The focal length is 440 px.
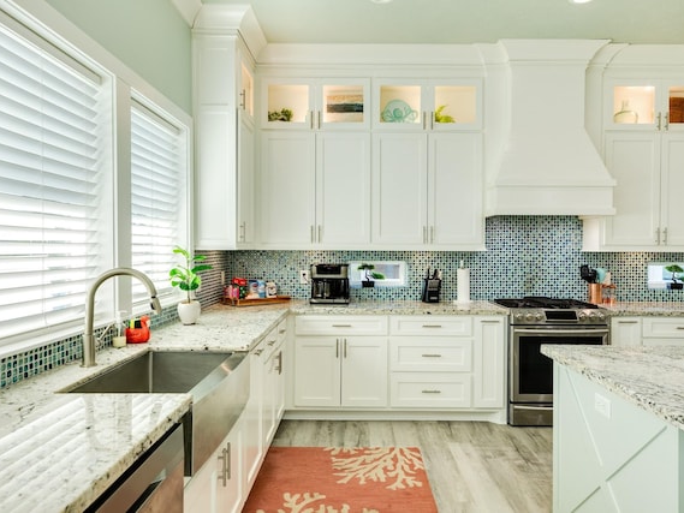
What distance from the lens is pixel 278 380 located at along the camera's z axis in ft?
9.83

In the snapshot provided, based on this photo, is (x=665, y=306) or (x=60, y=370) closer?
(x=60, y=370)

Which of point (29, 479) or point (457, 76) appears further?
point (457, 76)

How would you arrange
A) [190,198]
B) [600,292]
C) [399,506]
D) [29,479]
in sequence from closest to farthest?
1. [29,479]
2. [399,506]
3. [190,198]
4. [600,292]

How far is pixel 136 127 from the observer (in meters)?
2.39

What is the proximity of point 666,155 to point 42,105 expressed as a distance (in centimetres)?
407

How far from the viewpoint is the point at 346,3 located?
9.31ft

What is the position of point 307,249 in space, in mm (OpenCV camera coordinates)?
(-277, -57, 3560)

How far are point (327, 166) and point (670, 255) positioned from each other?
2999 mm

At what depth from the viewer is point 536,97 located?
3.40 metres

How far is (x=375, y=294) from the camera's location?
3804 millimetres

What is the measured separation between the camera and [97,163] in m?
2.04

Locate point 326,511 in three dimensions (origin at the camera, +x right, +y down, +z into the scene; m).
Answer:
(-0.08, 1.28, 2.22)

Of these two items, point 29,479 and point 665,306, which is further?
point 665,306

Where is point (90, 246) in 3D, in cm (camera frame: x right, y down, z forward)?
(-112, -4, 201)

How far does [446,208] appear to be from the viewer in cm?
351

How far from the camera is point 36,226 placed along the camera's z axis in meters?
1.62

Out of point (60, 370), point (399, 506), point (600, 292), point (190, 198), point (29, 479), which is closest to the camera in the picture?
point (29, 479)

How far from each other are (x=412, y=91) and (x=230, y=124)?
150 centimetres

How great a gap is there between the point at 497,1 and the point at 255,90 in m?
1.86

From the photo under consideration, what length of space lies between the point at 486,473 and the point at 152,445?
6.96ft

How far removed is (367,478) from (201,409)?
146cm

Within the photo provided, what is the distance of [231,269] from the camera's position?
383cm
